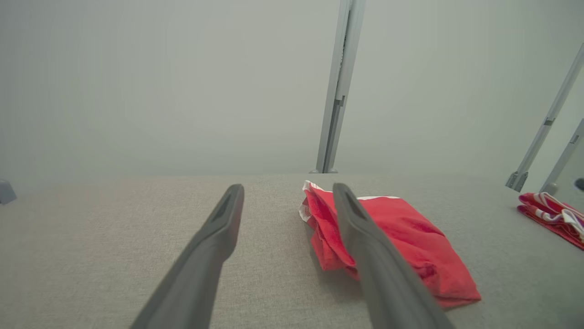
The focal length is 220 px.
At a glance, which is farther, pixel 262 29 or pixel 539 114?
pixel 539 114

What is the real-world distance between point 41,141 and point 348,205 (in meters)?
0.850

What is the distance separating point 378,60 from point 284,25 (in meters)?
0.312

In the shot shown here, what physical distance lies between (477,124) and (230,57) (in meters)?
0.946

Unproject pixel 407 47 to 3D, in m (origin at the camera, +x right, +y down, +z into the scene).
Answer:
(0.370, -0.405, 0.698)

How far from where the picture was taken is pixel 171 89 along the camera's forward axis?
600mm

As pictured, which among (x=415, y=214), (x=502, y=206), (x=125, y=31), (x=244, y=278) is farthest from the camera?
(x=125, y=31)

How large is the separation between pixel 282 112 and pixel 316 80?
141 mm

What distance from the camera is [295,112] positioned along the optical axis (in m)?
0.700

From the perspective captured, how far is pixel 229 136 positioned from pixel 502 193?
70.3cm

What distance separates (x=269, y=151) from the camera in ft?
2.385

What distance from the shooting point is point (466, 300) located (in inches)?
8.52

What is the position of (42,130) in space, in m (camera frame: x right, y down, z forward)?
(-0.657, -0.119, 0.559)

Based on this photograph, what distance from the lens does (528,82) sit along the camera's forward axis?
82.8 centimetres

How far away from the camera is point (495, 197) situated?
450 mm

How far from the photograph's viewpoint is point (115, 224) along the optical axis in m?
0.284

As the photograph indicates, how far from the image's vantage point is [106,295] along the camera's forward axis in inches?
7.80

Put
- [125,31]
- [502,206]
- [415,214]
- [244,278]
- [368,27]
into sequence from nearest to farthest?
1. [244,278]
2. [415,214]
3. [502,206]
4. [125,31]
5. [368,27]

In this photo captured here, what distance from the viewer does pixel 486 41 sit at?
28.85 inches

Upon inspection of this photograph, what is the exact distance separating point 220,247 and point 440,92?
95.3 centimetres

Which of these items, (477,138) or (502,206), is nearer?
(502,206)

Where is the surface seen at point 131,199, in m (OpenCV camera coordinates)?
(-0.247, 0.038, 0.342)

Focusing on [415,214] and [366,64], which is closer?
[415,214]
